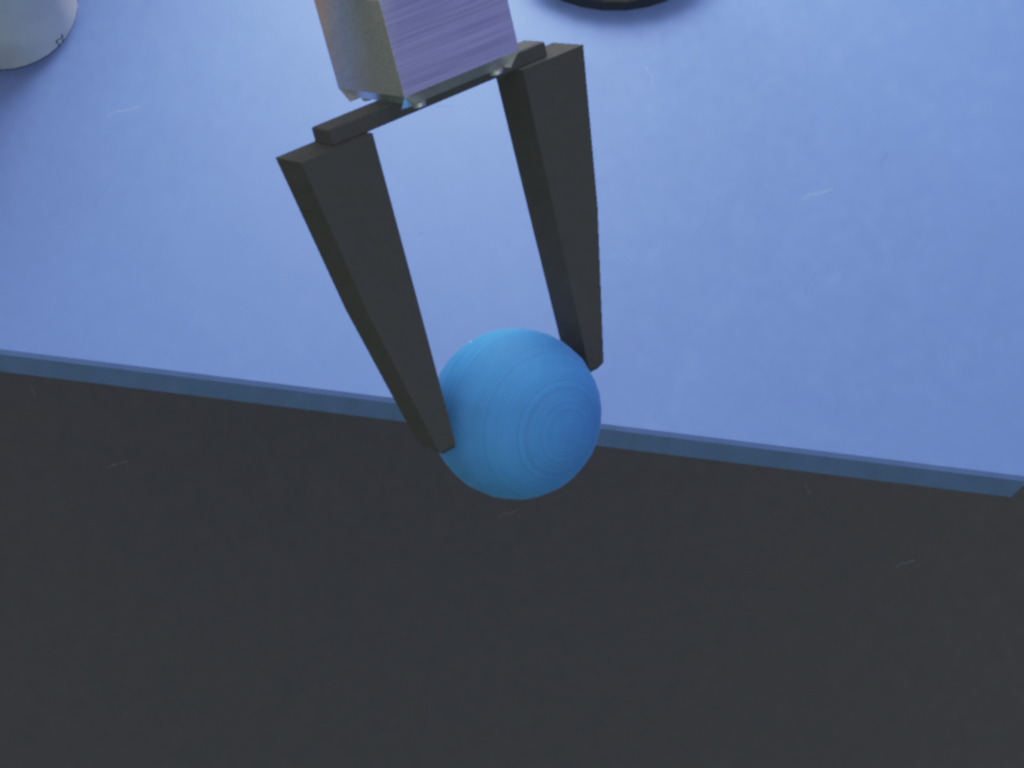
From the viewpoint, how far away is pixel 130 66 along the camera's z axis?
83.3cm

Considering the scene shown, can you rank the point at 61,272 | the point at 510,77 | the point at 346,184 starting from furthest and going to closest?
the point at 61,272, the point at 510,77, the point at 346,184

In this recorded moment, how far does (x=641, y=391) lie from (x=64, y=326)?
11.24 inches

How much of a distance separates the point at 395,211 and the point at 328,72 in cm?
8.9

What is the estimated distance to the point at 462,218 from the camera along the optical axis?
31.71 inches

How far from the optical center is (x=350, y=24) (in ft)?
1.768

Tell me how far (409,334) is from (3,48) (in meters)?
0.361

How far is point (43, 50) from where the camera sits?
0.824 meters

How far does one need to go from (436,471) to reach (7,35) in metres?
0.725

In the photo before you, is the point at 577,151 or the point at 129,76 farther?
the point at 129,76

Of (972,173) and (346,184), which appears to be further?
(972,173)

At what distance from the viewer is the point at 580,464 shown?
606 mm

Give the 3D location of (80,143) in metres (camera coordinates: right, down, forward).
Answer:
(-0.222, -0.124, 0.817)

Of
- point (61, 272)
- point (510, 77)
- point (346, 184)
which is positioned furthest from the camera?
point (61, 272)

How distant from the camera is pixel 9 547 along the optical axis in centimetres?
142.0

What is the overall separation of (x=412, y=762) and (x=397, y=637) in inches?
4.30

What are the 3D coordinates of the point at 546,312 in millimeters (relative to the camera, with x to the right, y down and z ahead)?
(17, -36, 788)

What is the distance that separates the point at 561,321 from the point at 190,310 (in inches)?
9.45

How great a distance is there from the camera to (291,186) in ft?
1.788

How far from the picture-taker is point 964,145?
2.707ft

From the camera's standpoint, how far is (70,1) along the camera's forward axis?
82.7 centimetres

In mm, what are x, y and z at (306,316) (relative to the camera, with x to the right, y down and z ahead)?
(-102, -33, 785)
